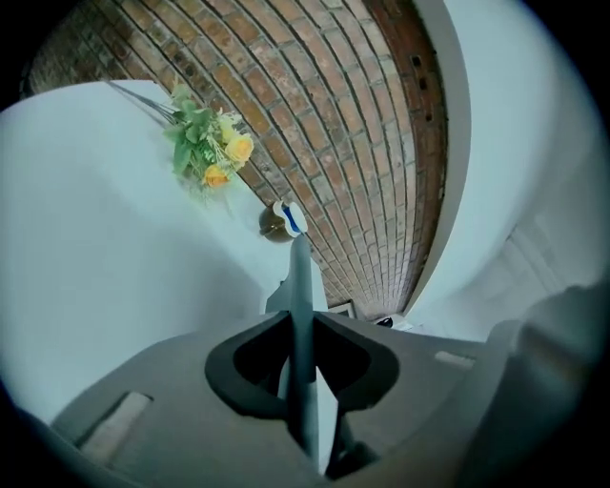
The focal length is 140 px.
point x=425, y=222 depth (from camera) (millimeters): 659
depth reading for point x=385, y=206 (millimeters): 565
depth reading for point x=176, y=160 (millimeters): 132
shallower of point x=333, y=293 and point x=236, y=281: point x=236, y=281
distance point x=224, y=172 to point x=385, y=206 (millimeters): 618
